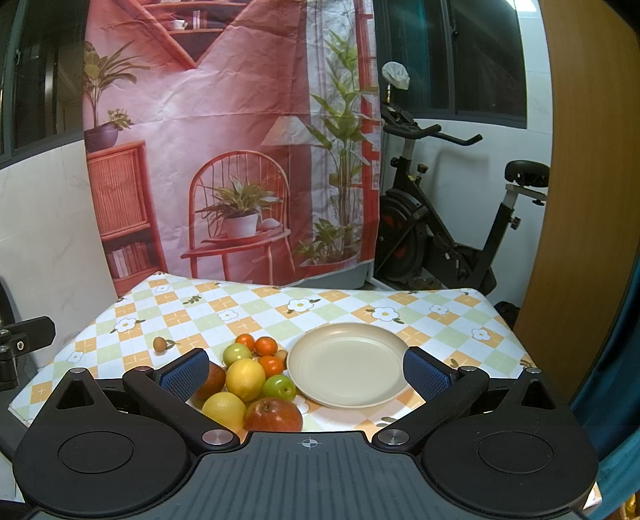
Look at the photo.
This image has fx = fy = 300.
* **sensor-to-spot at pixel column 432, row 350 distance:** 477 mm.
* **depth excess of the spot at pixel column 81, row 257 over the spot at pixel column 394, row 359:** 582 mm.
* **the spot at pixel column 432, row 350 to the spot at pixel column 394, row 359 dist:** 80 mm.
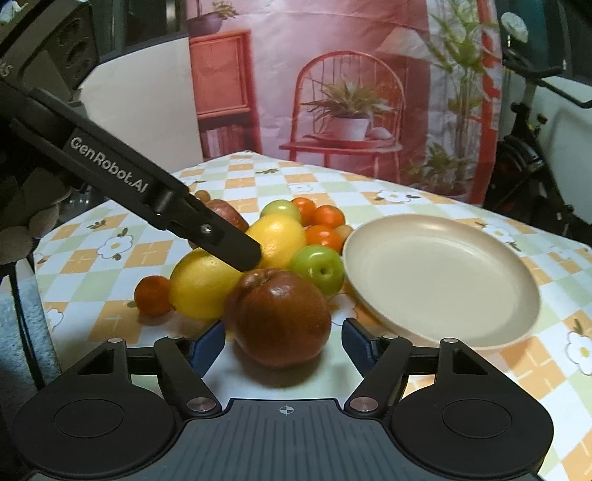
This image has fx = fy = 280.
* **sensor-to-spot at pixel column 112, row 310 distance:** 224 mm.
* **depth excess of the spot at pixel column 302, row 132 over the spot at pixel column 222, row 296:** 697 mm.
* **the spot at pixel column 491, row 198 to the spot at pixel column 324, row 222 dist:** 1261 mm.
